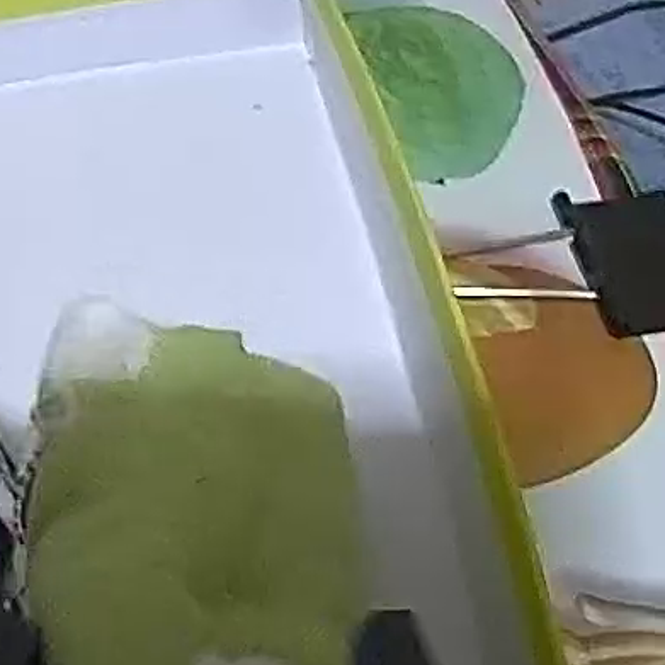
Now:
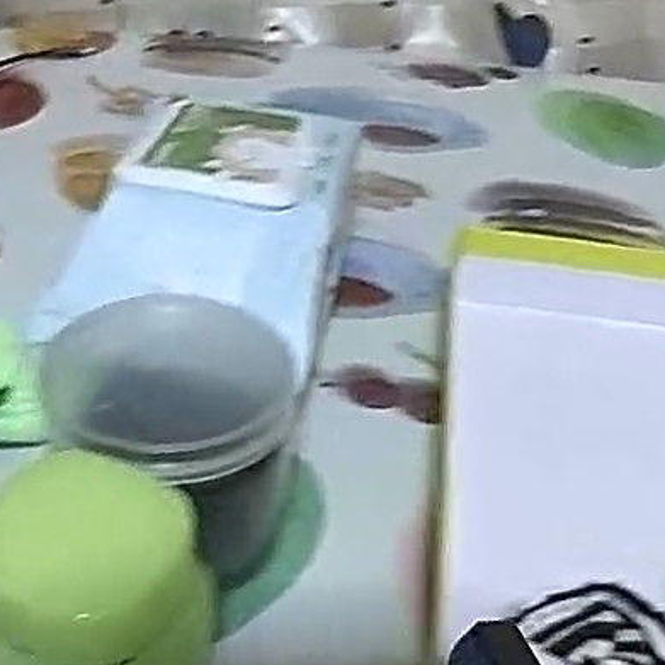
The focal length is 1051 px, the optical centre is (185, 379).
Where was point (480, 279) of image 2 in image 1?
out of view
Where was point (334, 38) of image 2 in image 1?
out of view
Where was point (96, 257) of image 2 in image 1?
out of view
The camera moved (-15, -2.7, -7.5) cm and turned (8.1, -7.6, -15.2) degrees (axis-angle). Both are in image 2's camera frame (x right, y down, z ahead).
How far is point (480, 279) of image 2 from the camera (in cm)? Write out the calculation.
In image 1: out of view, so can't triangulate
Estimated depth ≈ 39.3 cm
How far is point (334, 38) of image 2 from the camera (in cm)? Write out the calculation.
In image 1: out of view, so can't triangulate
Estimated depth ≈ 68.5 cm
